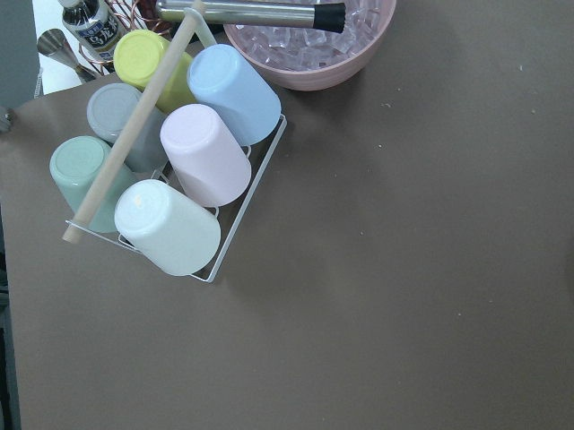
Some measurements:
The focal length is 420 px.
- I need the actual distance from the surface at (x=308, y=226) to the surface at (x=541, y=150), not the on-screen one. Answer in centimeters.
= 27.7
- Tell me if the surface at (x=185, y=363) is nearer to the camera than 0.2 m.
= No
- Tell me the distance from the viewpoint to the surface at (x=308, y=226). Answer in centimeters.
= 49.2
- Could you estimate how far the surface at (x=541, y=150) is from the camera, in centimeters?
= 47.2
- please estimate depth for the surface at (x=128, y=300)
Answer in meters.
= 0.504
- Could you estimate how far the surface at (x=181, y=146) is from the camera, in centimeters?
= 36.5
